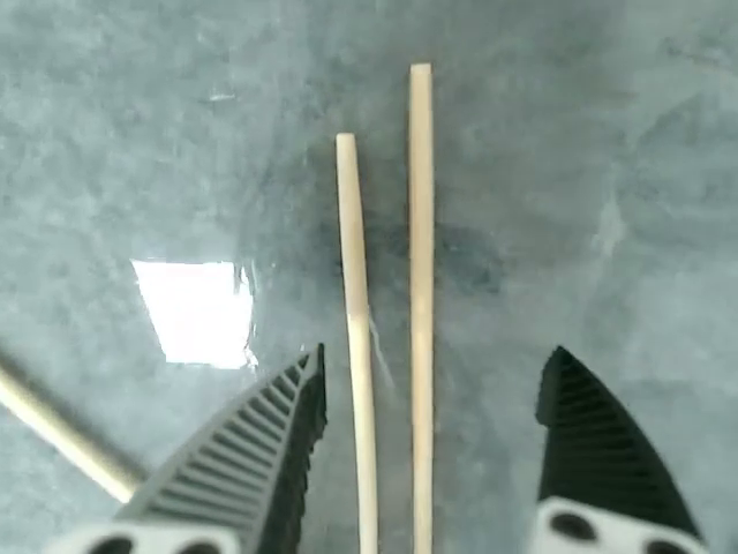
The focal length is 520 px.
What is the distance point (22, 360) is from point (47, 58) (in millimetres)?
79

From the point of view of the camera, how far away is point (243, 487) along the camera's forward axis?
8.3 centimetres

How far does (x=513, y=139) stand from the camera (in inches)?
5.10

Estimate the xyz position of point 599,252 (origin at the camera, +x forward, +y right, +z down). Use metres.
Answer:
(0.140, 0.062, -0.007)

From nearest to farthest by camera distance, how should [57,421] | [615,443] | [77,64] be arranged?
1. [615,443]
2. [77,64]
3. [57,421]

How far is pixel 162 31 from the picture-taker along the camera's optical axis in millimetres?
119

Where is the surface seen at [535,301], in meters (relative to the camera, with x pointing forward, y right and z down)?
(0.144, 0.046, 0.006)

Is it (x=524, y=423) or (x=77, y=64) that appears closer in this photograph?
(x=77, y=64)

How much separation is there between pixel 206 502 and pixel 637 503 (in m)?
0.065

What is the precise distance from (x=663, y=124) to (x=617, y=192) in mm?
19

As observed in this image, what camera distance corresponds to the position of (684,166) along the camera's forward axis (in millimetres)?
134

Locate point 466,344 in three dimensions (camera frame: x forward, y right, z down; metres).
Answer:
(0.147, 0.028, 0.019)

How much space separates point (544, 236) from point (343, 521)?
4.24 inches

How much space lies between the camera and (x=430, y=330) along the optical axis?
0.470ft

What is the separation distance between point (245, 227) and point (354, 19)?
5.6cm

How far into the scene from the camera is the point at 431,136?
0.421 ft

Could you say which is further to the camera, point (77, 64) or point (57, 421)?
point (57, 421)

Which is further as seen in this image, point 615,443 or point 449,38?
point 449,38

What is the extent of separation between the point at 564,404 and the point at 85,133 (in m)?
0.123

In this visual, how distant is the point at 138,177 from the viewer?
0.128 m

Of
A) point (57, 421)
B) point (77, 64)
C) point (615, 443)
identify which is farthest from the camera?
point (57, 421)

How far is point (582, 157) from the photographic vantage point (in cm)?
13.2

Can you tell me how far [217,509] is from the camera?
0.259 feet
